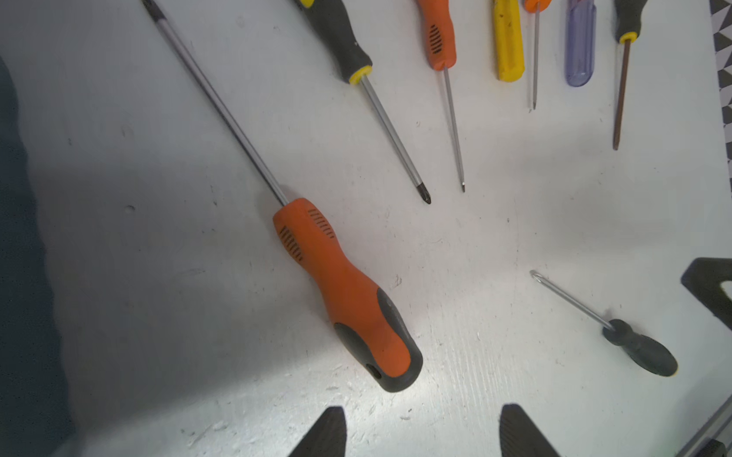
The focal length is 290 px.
[request] Guess how far the orange screwdriver at (347,293) is from the lens. Roughly is fine.
[reply] 15 centimeters.
[request] Give me the direct distance from point (351,439) to the orange screwdriver at (347,293). Roughly is fine.
[reply] 8 centimeters.
[request] How far into the scene is point (494,19), counting from the camera? Roughly is fine.
[reply] 21 centimeters.
[request] Of point (231,215) and point (427,124), which one is farther from the camera?
[reply] Point (427,124).
[request] does point (301,374) exceed 6 centimeters in distance from the camera
(yes/no)
[reply] Yes.
